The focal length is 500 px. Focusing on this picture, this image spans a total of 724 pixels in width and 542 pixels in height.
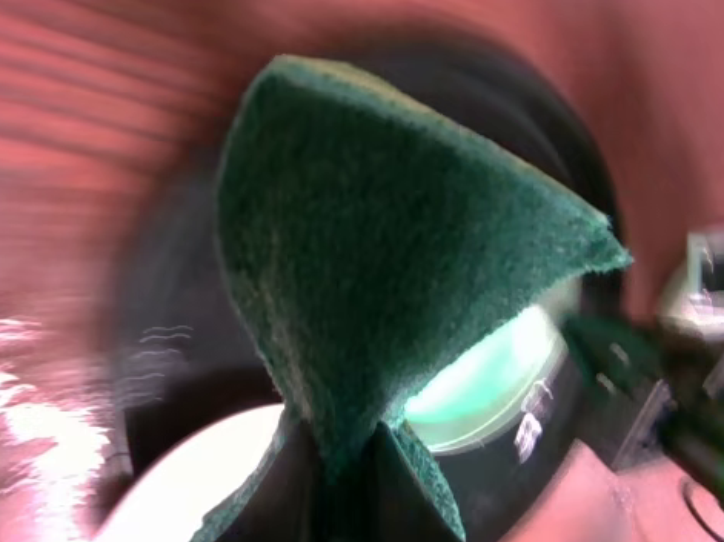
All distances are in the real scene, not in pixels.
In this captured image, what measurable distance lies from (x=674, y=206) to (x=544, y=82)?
0.183m

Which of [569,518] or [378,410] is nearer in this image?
[378,410]

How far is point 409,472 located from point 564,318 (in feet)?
0.985

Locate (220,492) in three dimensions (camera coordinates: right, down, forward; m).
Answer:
(-0.078, 0.122, 0.270)

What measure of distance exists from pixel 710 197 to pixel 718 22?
14.1 cm

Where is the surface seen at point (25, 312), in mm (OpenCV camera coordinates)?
(-151, 19, 216)

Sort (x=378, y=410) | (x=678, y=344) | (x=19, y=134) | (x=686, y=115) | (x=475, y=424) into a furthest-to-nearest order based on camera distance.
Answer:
(x=686, y=115) → (x=475, y=424) → (x=678, y=344) → (x=19, y=134) → (x=378, y=410)

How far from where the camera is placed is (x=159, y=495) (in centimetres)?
25.5

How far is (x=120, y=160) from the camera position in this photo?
0.725 ft

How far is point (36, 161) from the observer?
206 millimetres

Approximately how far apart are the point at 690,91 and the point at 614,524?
1.298ft

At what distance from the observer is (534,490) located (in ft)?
1.356

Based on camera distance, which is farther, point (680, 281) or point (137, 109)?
point (680, 281)

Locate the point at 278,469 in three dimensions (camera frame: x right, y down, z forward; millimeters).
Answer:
(-12, 29, 72)

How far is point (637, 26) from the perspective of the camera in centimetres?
35.9

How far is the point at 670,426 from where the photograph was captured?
0.262m

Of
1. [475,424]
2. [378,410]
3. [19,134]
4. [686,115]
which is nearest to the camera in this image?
[378,410]

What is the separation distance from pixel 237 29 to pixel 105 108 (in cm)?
7.1

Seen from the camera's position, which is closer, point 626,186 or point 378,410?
point 378,410

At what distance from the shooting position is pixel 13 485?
0.228 metres

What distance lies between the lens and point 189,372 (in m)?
0.256

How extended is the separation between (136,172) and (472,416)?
0.270 m

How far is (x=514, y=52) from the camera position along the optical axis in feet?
1.025
